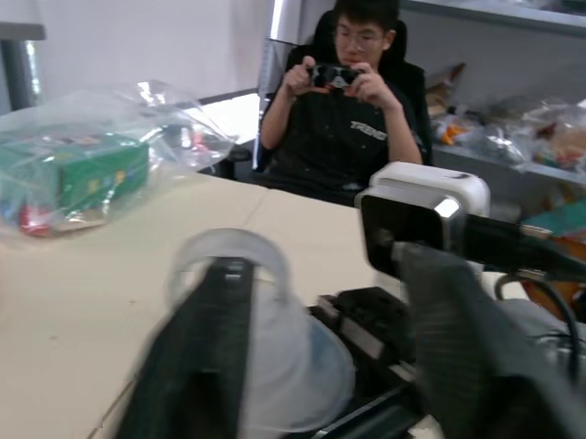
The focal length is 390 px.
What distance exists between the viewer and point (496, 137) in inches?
55.31

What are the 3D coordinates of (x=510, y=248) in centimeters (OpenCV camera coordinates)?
(7.6, 1.0, 13.4)

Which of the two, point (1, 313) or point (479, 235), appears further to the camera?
point (1, 313)

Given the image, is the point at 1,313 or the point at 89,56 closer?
the point at 1,313

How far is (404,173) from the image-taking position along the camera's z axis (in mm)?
158

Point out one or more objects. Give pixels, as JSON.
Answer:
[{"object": "person", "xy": [354, 99]}]

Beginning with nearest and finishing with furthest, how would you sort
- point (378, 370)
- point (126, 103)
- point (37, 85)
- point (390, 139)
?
point (378, 370), point (126, 103), point (37, 85), point (390, 139)

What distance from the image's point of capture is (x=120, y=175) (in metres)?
0.502

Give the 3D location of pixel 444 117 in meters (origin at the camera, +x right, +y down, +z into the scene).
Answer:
(0.587, -0.395, 1.495)

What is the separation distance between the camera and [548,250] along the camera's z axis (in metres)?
0.130

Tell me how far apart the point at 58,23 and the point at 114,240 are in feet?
1.999

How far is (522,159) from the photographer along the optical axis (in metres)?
1.386

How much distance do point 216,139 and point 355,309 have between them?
21.24 inches

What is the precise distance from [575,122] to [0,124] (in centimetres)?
162.7

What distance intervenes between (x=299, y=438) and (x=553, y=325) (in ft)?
0.622

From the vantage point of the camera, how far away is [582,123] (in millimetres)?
1337

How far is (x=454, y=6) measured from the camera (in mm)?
1291

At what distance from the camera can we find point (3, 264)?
1.245ft
